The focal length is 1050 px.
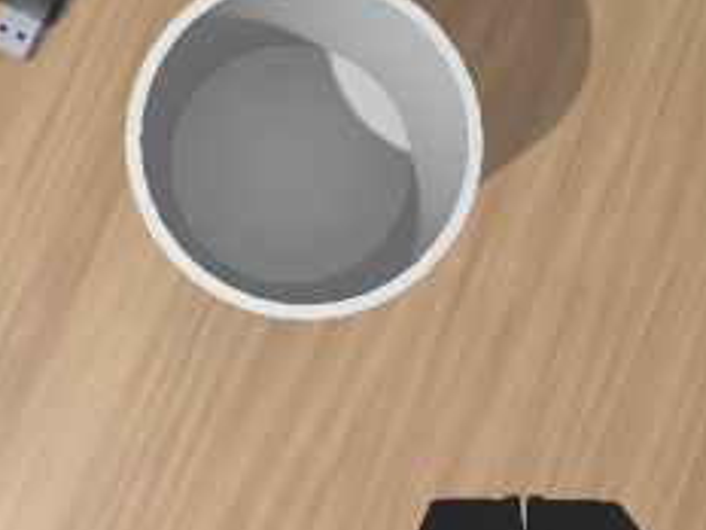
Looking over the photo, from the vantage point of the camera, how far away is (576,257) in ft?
1.03

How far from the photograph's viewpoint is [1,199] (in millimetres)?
299

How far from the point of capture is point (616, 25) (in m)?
0.31

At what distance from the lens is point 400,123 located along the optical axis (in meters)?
0.30

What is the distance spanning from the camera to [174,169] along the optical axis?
29.9 cm

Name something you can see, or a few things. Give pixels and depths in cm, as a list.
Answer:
- mug (302, 129): 30.2 cm
